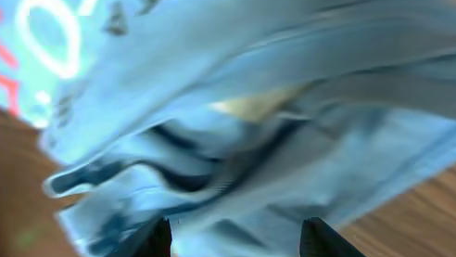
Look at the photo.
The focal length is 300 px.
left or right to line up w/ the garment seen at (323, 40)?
The answer is right.
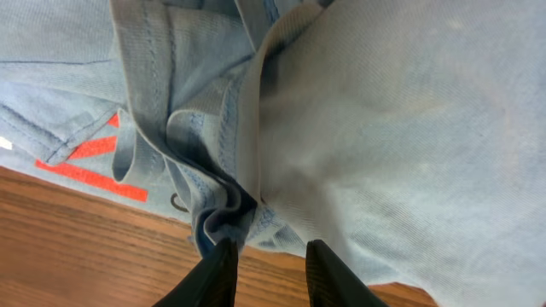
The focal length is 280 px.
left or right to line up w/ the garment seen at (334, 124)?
The answer is right.
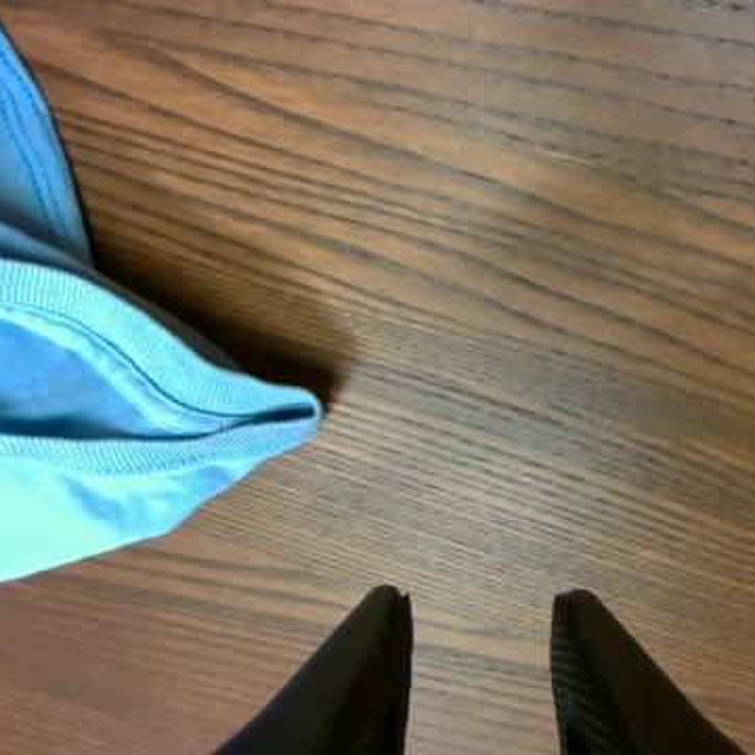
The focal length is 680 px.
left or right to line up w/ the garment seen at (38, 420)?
The answer is left.
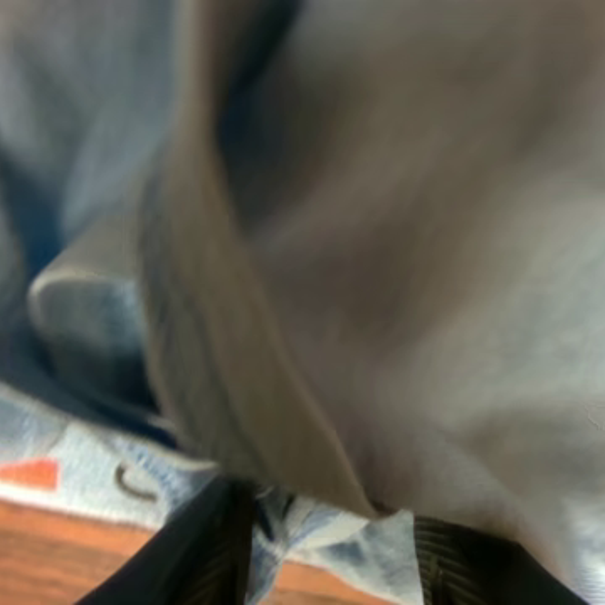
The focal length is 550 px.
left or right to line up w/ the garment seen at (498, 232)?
The answer is right.
